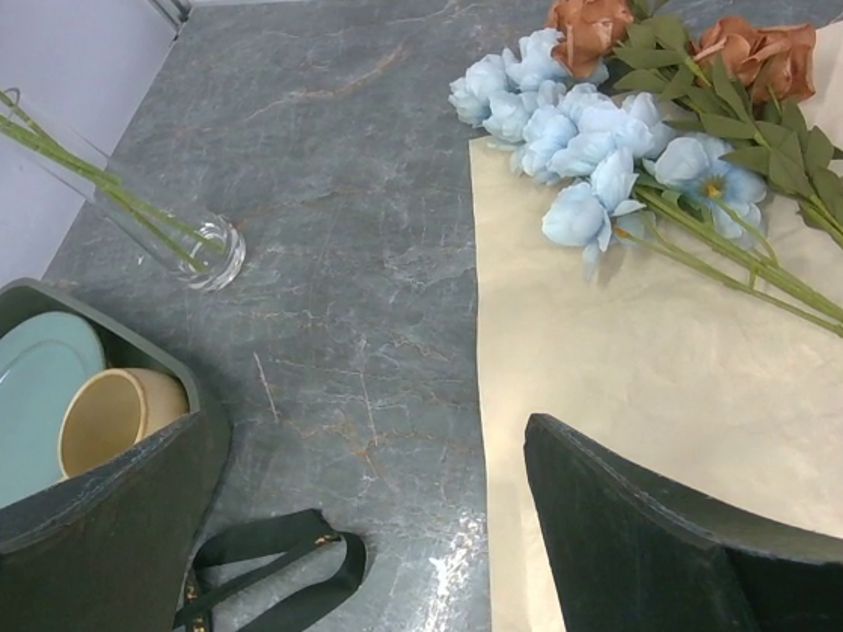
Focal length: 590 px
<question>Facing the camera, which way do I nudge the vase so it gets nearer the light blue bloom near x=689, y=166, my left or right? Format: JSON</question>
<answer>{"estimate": "left"}</answer>
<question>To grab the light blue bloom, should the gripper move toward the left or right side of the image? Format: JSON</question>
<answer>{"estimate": "right"}</answer>
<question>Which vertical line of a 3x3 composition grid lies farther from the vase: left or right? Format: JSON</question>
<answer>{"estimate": "right"}</answer>
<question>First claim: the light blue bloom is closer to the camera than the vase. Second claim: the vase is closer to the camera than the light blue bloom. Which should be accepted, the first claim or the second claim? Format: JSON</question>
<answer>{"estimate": "the first claim"}</answer>
